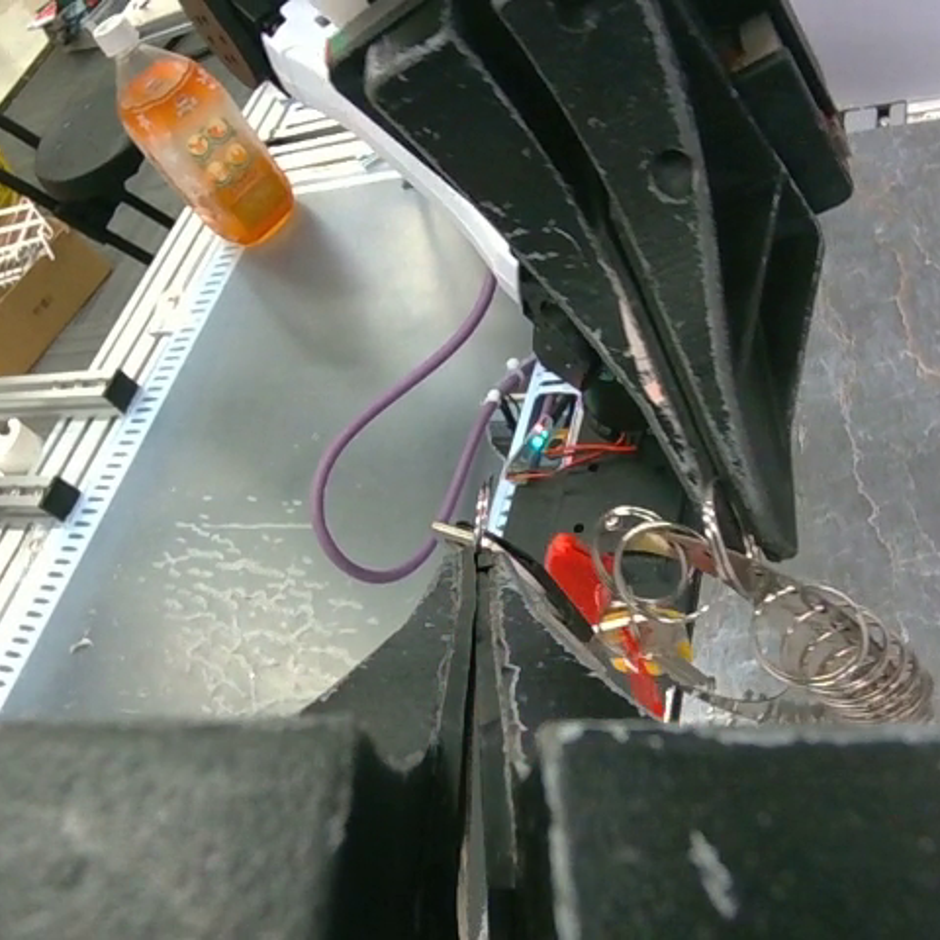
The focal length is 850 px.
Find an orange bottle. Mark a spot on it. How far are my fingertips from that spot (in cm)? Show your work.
Where the fingertips would meet: pixel (476, 568), depth ≈ 15.0 cm
Orange bottle: pixel (192, 136), depth ≈ 68.6 cm
Ahead = object depth - fingertip depth = 68.6 - 15.0 = 53.6 cm
Right of the fingertips ≈ -23.6 cm
Down from the fingertips ≈ -29.1 cm
Straight-line distance = √(ahead² + right² + down²) = √(53.6² + (-23.6)² + (-29.1)²) = 65.4 cm
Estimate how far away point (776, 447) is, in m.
0.178
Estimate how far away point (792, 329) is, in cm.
18.9
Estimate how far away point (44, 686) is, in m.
0.584
